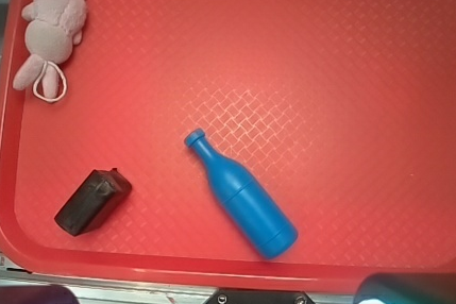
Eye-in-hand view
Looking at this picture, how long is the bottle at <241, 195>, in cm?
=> approximately 11.8 cm
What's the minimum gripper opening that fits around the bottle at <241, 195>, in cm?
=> approximately 3.3 cm
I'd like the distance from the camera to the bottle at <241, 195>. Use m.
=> approximately 0.268 m
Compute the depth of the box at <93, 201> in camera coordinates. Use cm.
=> approximately 25.2 cm
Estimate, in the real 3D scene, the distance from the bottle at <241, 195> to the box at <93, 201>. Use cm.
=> approximately 11.0 cm
